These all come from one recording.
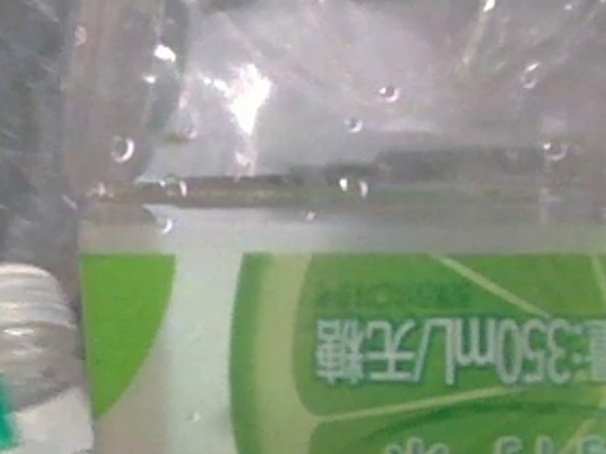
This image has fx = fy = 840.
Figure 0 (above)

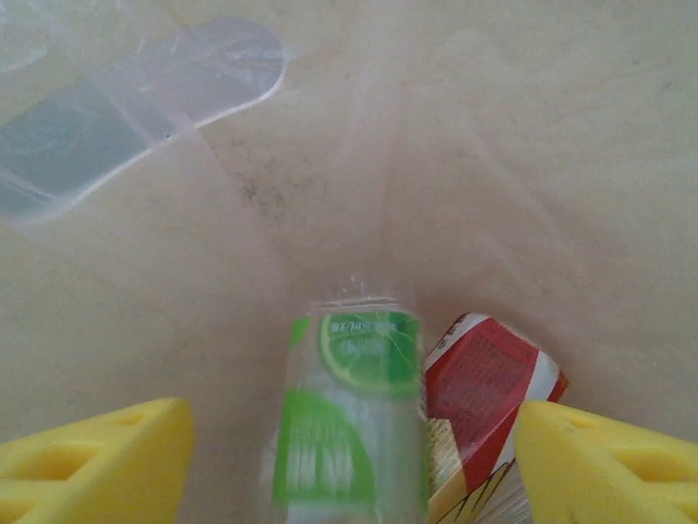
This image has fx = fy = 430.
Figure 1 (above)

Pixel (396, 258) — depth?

22.4cm

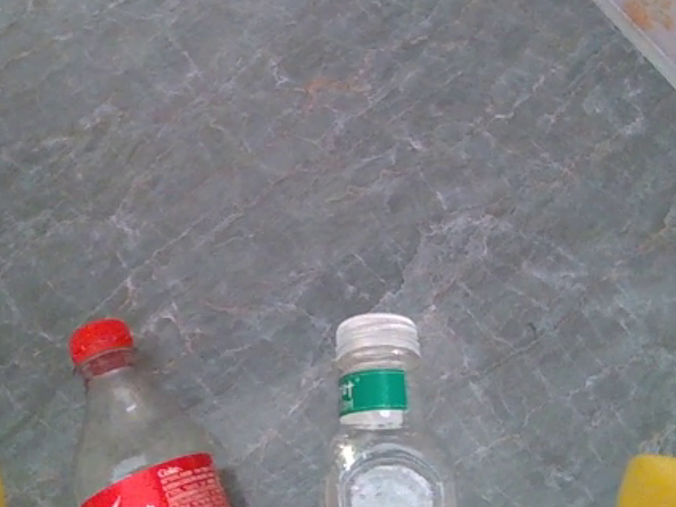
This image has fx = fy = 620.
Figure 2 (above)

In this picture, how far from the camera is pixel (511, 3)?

44.0cm

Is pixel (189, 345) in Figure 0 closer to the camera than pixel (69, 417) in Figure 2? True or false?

true

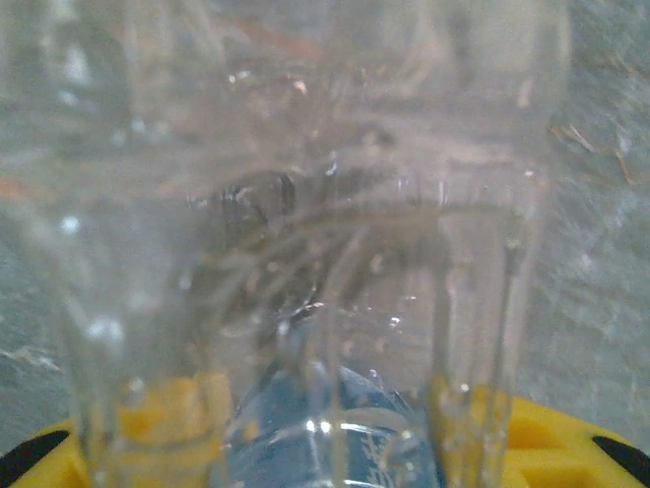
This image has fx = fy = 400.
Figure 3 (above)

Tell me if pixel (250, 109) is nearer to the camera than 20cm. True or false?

true

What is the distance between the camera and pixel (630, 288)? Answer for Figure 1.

15.8cm

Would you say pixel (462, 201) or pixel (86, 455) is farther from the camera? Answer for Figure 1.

pixel (462, 201)

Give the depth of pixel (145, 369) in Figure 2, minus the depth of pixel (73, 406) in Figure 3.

23.6cm

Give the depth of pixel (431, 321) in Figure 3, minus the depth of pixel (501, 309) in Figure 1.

-13.7cm

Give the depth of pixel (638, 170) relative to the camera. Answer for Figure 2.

38.1cm

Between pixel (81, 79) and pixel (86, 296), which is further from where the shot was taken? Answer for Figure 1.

pixel (86, 296)

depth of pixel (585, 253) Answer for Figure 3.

10.8cm

